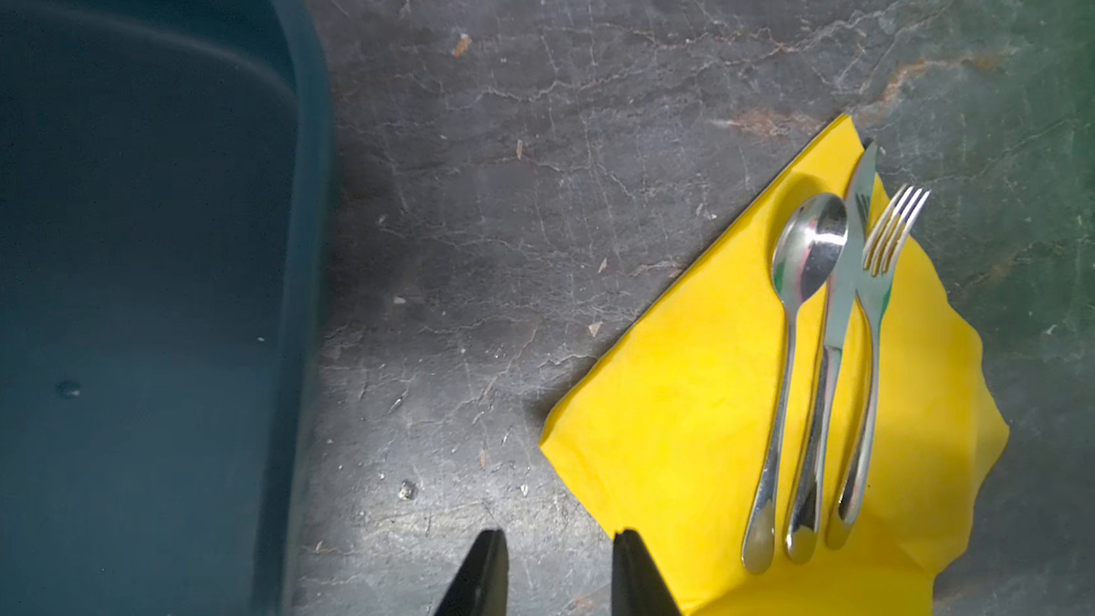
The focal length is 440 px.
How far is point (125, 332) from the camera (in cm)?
14.0
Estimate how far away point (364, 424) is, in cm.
16.1
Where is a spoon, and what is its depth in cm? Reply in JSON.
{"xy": [816, 231], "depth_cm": 19.0}
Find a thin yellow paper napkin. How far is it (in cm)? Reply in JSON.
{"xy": [655, 436], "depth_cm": 18.8}
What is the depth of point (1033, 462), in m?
0.254
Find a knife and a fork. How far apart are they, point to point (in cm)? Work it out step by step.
Knife: at (842, 285), depth ≈ 20.7 cm
Fork: at (890, 234), depth ≈ 21.1 cm
Gap in the image plane ≈ 3.5 cm
Depth gap = 21.1 - 20.7 = 0.4 cm
Straight-line distance = √(gap in the image plane² + depth gap²) = √(3.5² + 0.4²) = 3.5 cm
